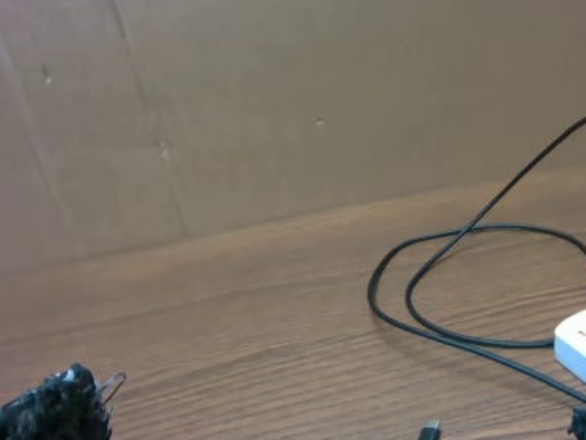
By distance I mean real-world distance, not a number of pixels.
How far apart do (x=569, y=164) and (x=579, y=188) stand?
0.244ft

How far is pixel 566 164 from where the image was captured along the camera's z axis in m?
0.596

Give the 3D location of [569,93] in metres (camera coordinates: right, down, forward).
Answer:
(0.343, -0.156, 0.572)

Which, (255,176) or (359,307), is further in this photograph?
(255,176)

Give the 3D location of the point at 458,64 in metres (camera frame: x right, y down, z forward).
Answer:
(0.197, -0.184, 0.565)

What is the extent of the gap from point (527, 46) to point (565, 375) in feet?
1.331

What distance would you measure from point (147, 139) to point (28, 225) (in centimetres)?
19.6

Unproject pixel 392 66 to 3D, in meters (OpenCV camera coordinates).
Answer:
(0.118, -0.180, 0.569)

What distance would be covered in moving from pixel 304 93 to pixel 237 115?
84 millimetres

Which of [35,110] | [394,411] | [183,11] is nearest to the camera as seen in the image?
[394,411]

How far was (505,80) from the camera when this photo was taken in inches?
22.39

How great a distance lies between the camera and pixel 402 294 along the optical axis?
1.427 feet

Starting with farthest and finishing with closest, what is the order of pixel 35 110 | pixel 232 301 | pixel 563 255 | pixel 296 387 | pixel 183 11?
pixel 35 110 > pixel 183 11 > pixel 232 301 > pixel 563 255 > pixel 296 387

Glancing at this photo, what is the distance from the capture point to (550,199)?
0.527m

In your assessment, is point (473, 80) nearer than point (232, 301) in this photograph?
No

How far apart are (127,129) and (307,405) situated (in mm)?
413

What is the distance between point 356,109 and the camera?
0.592 metres

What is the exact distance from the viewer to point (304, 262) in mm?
530

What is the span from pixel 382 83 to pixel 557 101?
222 millimetres

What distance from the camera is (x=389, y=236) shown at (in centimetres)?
53.8

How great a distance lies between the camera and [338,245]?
1.797ft

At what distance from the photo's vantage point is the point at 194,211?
0.653m

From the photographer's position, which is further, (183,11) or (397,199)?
(397,199)
